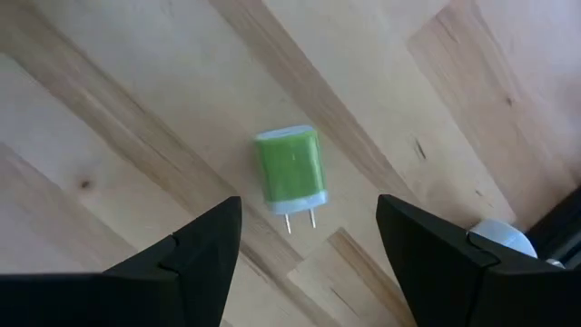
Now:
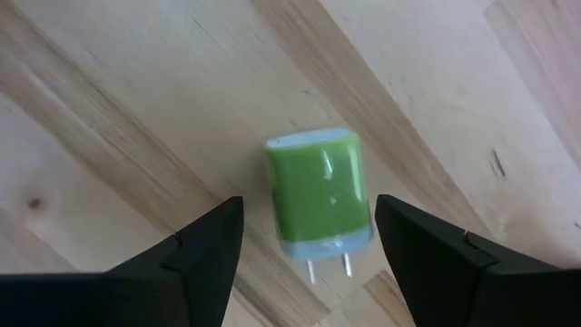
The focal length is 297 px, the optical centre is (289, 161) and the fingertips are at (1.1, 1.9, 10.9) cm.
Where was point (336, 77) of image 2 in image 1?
[303, 89]
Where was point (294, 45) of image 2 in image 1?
[273, 67]
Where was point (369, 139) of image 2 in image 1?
[327, 133]
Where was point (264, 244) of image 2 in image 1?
[255, 211]
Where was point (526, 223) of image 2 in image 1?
[442, 192]
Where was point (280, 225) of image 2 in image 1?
[266, 191]
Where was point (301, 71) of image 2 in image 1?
[279, 85]
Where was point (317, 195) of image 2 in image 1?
[290, 170]
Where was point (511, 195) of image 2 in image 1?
[430, 172]
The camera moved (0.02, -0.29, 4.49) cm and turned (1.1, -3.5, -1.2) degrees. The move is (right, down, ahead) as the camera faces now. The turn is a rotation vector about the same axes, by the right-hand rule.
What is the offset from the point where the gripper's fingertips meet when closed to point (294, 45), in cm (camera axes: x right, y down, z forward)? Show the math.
In image 1: (273, 67)
Lens distortion: small
Corrected for the turn = (273, 67) rotated by (-1.1, 3.5, 1.2) degrees = (293, 73)
Shift in y = 73 - 45 = 28 px
Pixels from centre = 73 - 161 = -88 px
Depth = (focal length · move down - pixels from centre · move ahead) / shift = (297 · (-0.29) - (-88) · 4.49) / 28 = (-86.13 - (-395.12)) / 28 = 308.99 / 28 = 11.0 cm
Right of the camera = (x - centre x) · depth / focal length = (294 - 289) · 11.0 / 297 = 0.2 cm
Down from the camera = (y - centre y) · depth / focal length = (45 - 161) · 11.0 / 297 = -4.3 cm
From the fingertips = (right, down, depth) - fingertips = (0.2, -4.3, 11.0) - (1.1, 1.9, 10.9) = (-0.9, -6.2, 0.1) cm
Is that point where the fingertips would close? no
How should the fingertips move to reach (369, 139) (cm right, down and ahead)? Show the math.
In image 1: (327, 133)
Lens distortion: small
Corrected for the turn = (327, 133) rotated by (-1.1, 3.5, 1.2) degrees = (346, 139)
Shift in x = 346 - 369 = -23 px
Pixels from centre = 346 - 289 = 57 px
Depth = (focal length · move right - pixels from centre · move ahead) / shift = (297 · 0.02 - 57 · 4.49) / (-23) = (5.94 - 255.93) / (-23) = -249.99 / (-23) = 10.9 cm
Right of the camera = (x - centre x) · depth / focal length = (369 - 289) · 10.9 / 297 = 2.9 cm
Down from the camera = (y - centre y) · depth / focal length = (139 - 161) · 10.9 / 297 = -0.8 cm
From the fingertips = (right, down, depth) - fingertips = (2.9, -0.8, 10.9) - (1.1, 1.9, 10.9) = (1.8, -2.7, 0.0) cm
Is that point where the fingertips would close? no
